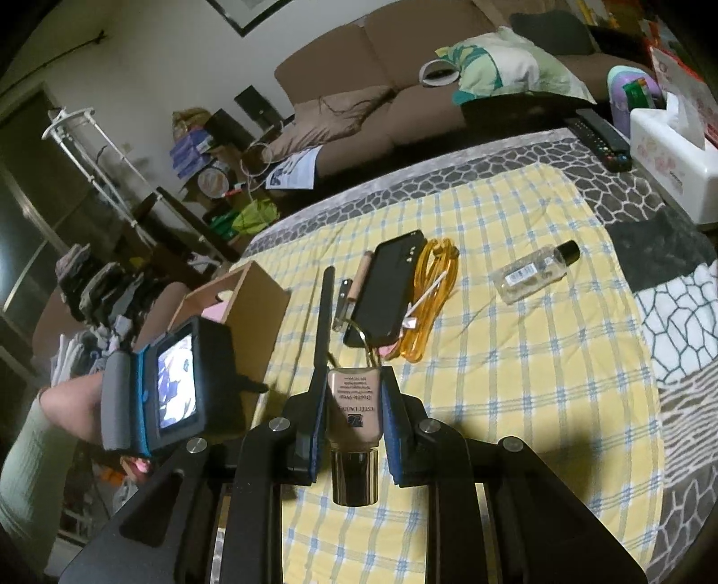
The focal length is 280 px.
- camera to the yellow checked cloth near 516,360 distance pls
- 20.0 centimeters
- Give me the range from the camera to the foundation bottle near 355,422.
- 10.1 centimeters
- How far from the camera would you say the spot at 219,125 is?
- 139.3 centimeters
